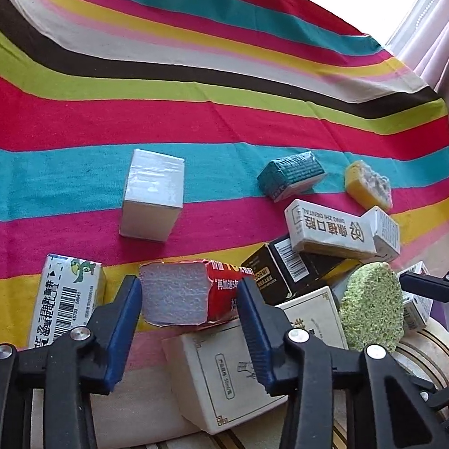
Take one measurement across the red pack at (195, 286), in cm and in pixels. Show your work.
Actual span ≈ 2.9 cm
Endpoints: (194, 260), (198, 326)
Apparent span = √((198 − 194)² + (326 − 260)²) = 66 px
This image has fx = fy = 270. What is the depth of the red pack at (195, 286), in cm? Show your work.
Distance = focal length × actual span / apparent span = 270 × 2.9 / 66 = 11.9 cm
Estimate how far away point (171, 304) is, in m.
0.112
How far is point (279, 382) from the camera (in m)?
0.063
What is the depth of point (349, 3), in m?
0.498
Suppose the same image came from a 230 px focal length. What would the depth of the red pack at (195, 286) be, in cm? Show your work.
Distance = focal length × actual span / apparent span = 230 × 2.9 / 66 = 10.1 cm
